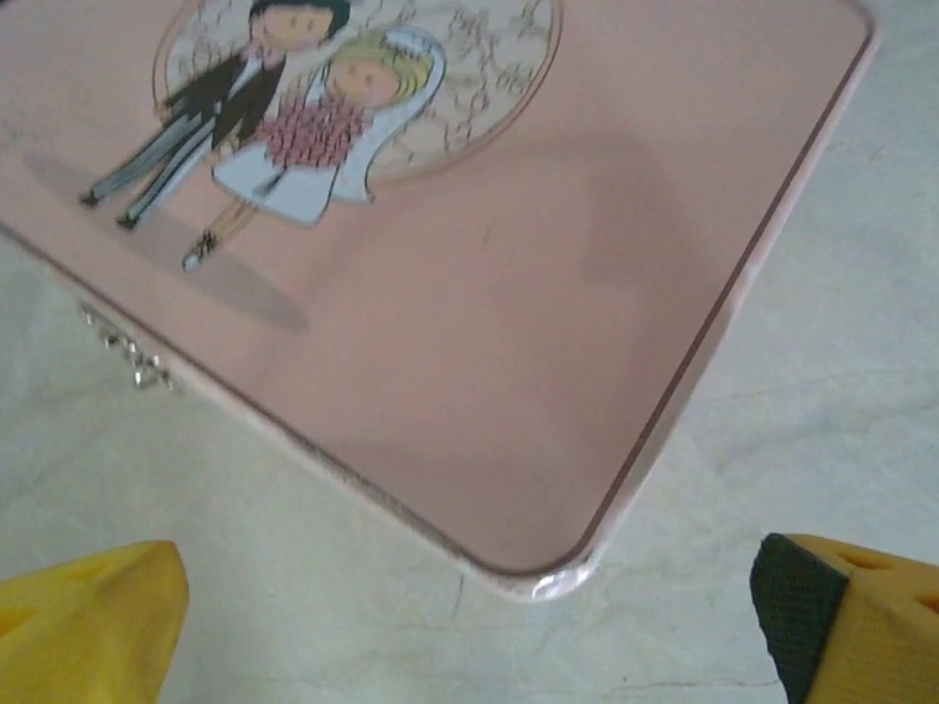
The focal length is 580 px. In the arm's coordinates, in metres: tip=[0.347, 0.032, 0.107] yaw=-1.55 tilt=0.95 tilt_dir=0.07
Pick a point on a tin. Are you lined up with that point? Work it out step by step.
Tin: pixel (587, 295)
Spot straight below the gripper: (478, 583)
Error right in the image: about 0.026 m
Error up in the image: about 0.059 m
Image right, in the arm's axes = (cos(yaw), sin(yaw)) = (cos(-1.55), sin(-1.55)) = (0.021, -1.000)
Image up, in the arm's axes = (-sin(yaw), cos(yaw)) = (1.000, 0.021)
Move = error right * image right + error up * image up = 0.026 * (0.021, -1.000) + 0.059 * (1.000, 0.021) = (0.060, -0.025) m
Target = tip + move = (0.347, 0.032) + (0.060, -0.025) = (0.407, 0.007) m
Length of the move = sqrt(0.060^2 + (-0.025)^2) = 0.065 m
Lined up (within 0.02 m)? 0.065 >= 0.02, so no
